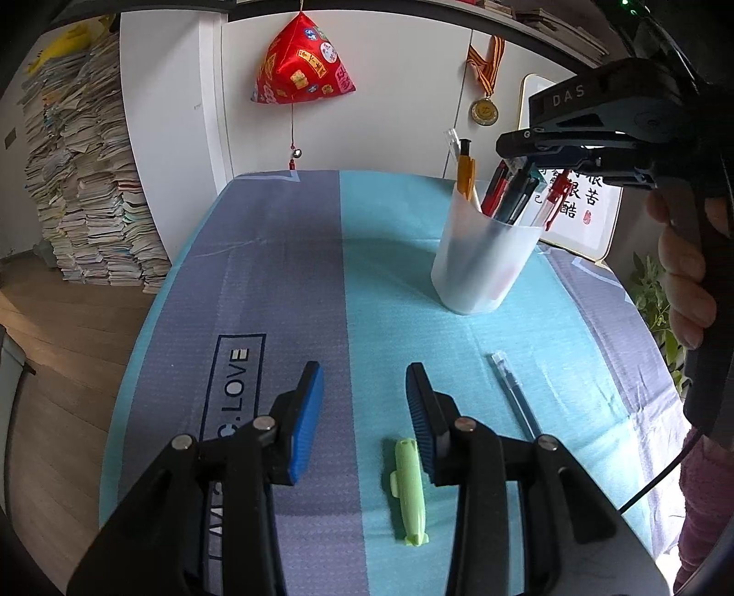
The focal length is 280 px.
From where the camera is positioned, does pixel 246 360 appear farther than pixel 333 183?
No

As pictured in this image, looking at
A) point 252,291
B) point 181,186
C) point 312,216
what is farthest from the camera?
point 181,186

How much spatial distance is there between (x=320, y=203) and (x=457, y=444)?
1.051 ft

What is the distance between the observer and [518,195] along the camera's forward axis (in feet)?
0.480

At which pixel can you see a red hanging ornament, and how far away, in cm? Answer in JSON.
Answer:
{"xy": [301, 63], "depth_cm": 31.6}

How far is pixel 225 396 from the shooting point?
0.165 meters

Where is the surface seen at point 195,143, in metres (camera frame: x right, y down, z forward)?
(-0.379, -0.341, 0.460)

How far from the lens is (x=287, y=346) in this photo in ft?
0.647

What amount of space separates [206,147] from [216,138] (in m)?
0.043

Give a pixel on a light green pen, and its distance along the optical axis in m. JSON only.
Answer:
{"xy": [410, 493], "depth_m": 0.127}

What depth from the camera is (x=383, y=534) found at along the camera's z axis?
11.7 cm

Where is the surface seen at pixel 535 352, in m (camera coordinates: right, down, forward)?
(0.145, 0.046, 0.211)

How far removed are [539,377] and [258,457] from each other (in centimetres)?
21.6

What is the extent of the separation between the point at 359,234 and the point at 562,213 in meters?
0.282

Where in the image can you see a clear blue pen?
[515, 394]

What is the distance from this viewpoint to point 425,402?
8.8 cm

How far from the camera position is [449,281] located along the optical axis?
0.223m

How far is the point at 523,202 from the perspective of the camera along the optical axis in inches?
5.89

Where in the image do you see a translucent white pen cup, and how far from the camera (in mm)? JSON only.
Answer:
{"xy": [482, 261], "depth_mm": 190}

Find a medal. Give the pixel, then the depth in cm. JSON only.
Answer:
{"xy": [483, 109], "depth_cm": 48.5}

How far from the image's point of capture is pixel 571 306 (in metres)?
0.254

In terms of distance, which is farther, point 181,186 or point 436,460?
point 181,186
